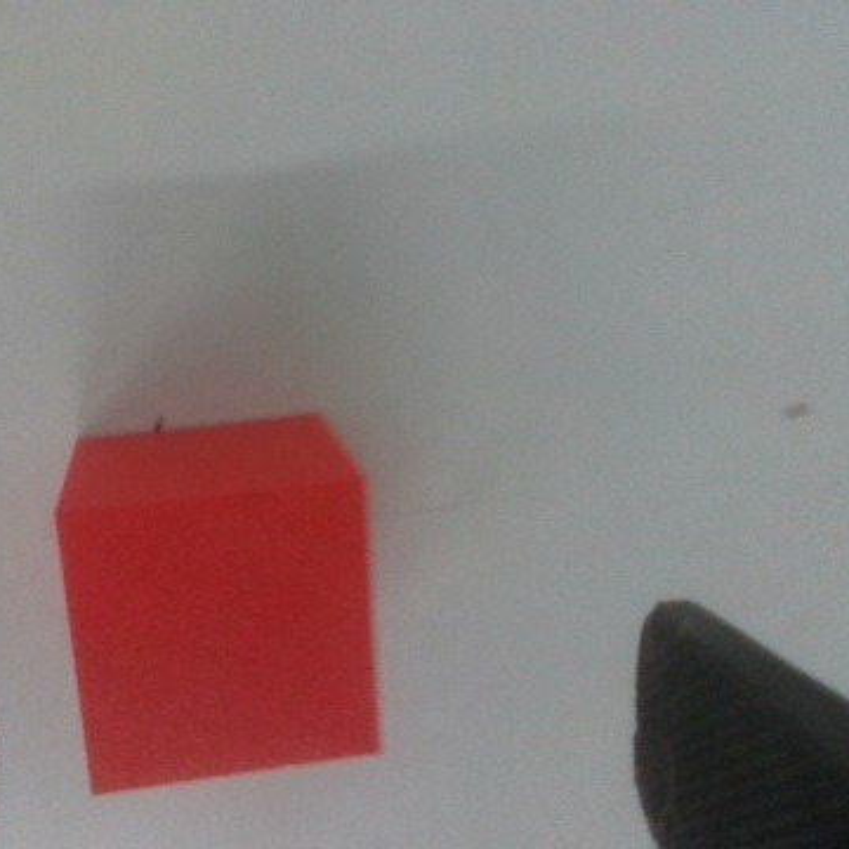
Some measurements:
How far ahead along the tool axis is the red cube near (208, 515) from the TCP?
(A) 1.9 cm
(B) 6.8 cm
(C) 2.9 cm
(D) 4.5 cm
(D)
need to line the fingers up with the red cube near (208, 515), which way, left or right?
(A) left
(B) right
(A)
Measure how far the red cube near (208, 515) sits above or below the gripper's centerline in the wrist view.
0.2 cm up.
